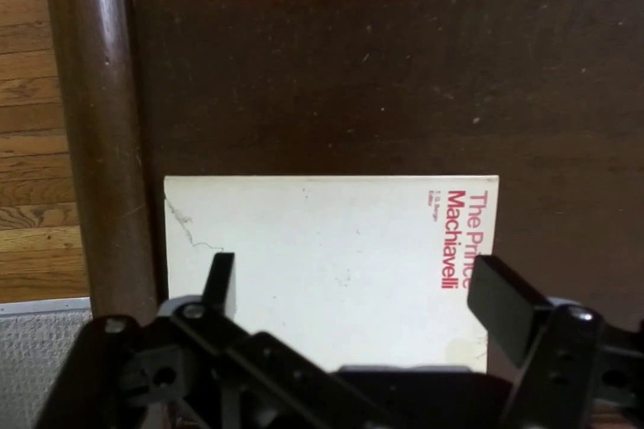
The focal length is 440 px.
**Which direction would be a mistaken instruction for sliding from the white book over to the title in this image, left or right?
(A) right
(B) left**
(B) left

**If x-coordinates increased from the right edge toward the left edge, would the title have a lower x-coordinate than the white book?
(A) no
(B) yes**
(B) yes

